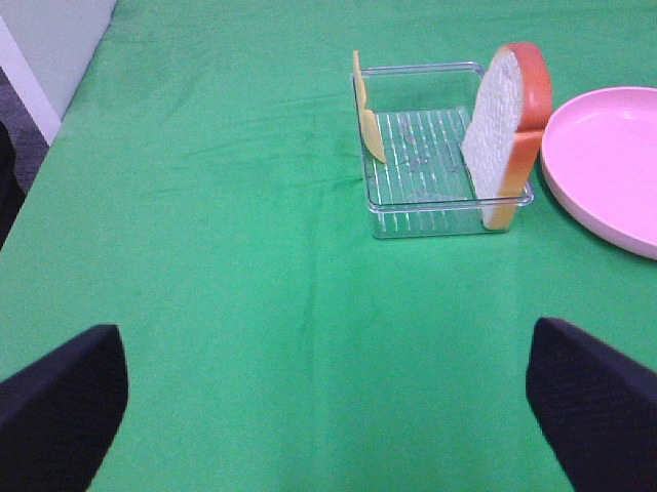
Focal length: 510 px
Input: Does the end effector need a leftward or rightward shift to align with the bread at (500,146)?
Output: right
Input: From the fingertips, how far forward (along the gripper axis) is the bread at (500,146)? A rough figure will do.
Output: About 11 in.
